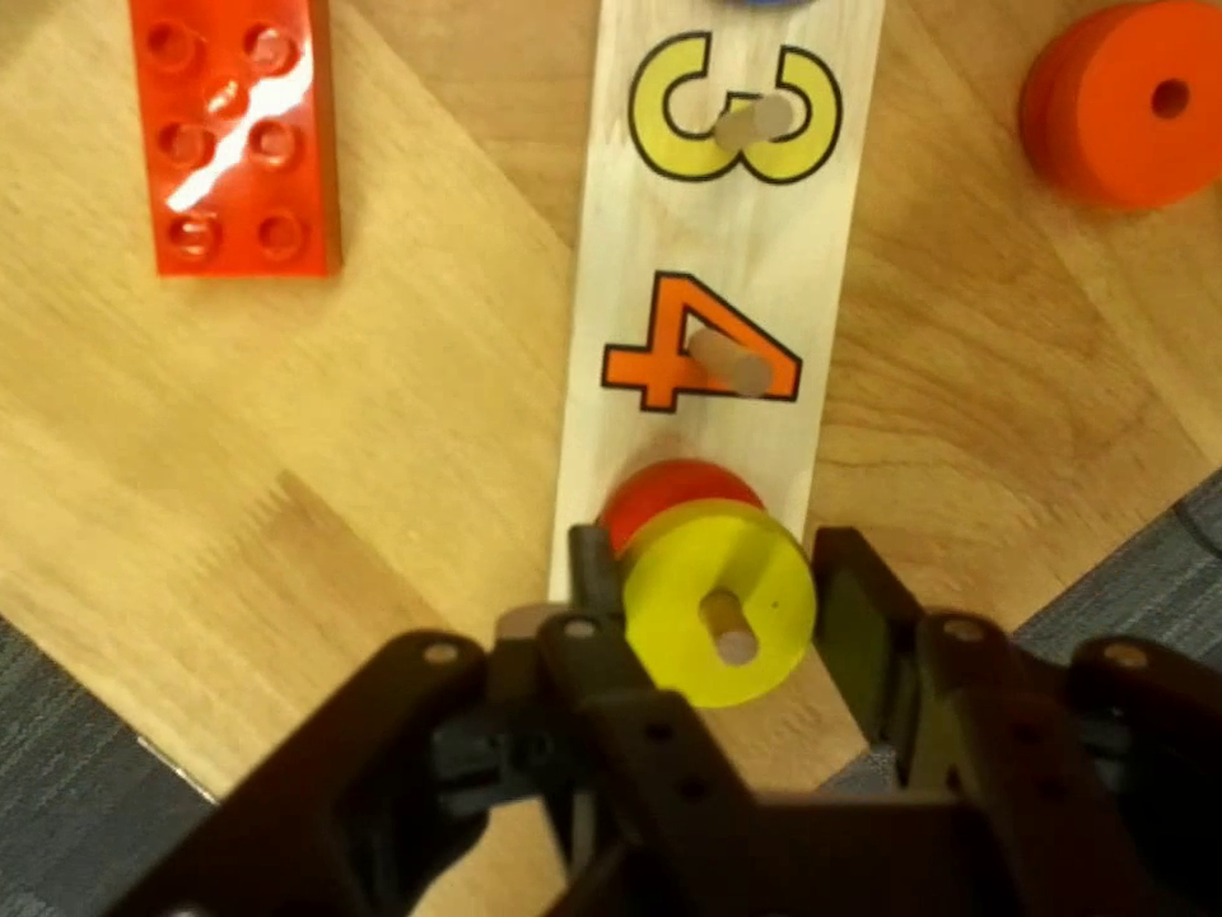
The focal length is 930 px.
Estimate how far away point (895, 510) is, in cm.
21.2
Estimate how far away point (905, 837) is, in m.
0.09
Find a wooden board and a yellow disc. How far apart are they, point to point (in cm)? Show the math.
Wooden board: at (712, 224), depth: about 19.2 cm
Yellow disc: at (712, 552), depth: about 16.4 cm
Difference across the image: about 6.5 cm
Depth difference = 19.2 - 16.4 = 2.8 cm
Distance = sqrt(difference across the image^2 + depth difference^2) = sqrt(6.5^2 + 2.8^2) = 7.1 cm
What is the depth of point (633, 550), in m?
0.17
